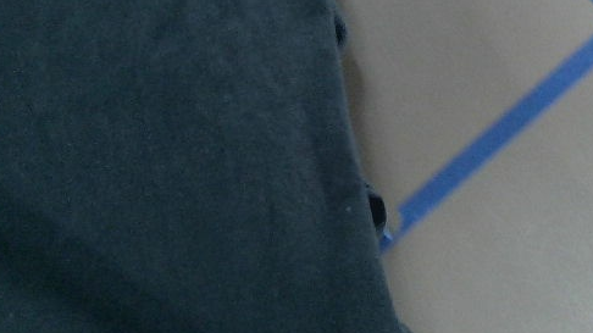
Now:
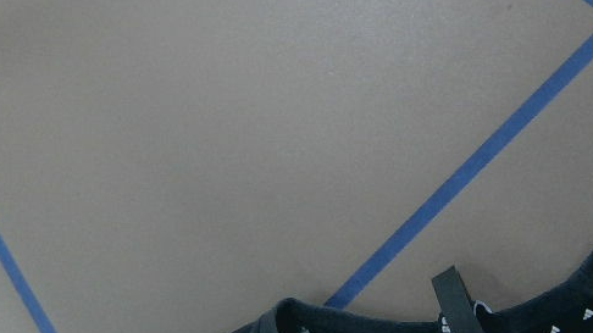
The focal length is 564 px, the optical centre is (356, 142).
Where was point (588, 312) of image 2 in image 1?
out of view
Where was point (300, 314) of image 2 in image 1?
out of view
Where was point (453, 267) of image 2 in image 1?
out of view
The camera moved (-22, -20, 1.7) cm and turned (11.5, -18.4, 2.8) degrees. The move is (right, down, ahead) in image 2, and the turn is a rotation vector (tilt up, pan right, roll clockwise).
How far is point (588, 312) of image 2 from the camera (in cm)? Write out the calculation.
Match in image 1: out of view, so can't triangulate
Estimated depth ≈ 28.6 cm
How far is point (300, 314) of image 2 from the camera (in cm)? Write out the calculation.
Match in image 1: out of view, so can't triangulate
Estimated depth ≈ 32.8 cm
